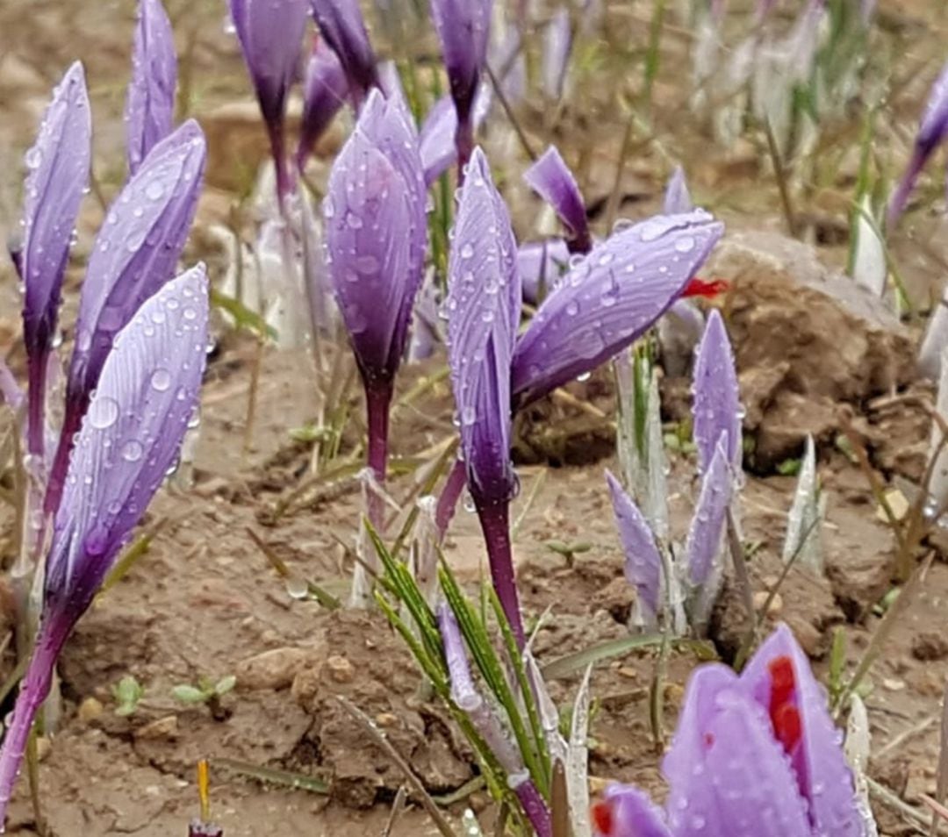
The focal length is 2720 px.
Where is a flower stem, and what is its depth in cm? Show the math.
Position in the image: (502, 562)
Edges: (489, 504), (521, 649)
Size in pixels = √((521 − 489)² + (649 − 504)²) = 148 px
Real size ≈ 1.8 cm
Distance from the camera = focal length × real size / size in pixels = 2720 × 1.8 / 148 = 33.1 cm
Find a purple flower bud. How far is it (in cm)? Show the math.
Position in the image: (484, 364)
Edges: (477, 148), (522, 645)
Size in pixels = √((522 − 477)² + (645 − 148)²) = 499 px
Real size ≈ 5.8 cm
Distance from the camera = focal length × real size / size in pixels = 2720 × 5.8 / 499 = 31.6 cm
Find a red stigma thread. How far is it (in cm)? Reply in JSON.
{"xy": [784, 703], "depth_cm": 26.0}
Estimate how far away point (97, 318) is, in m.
0.342
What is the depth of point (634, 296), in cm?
32.6
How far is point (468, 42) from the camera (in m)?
0.404
